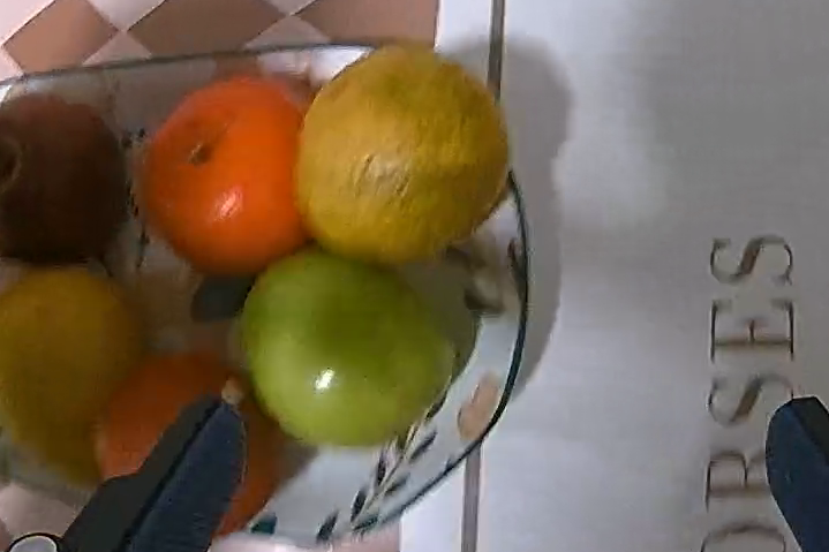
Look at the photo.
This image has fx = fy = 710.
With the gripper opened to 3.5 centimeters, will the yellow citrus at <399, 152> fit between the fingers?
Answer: No.
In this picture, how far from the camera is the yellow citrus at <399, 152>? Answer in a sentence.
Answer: Measured from the camera, the yellow citrus at <399, 152> is 16.5 centimeters away.
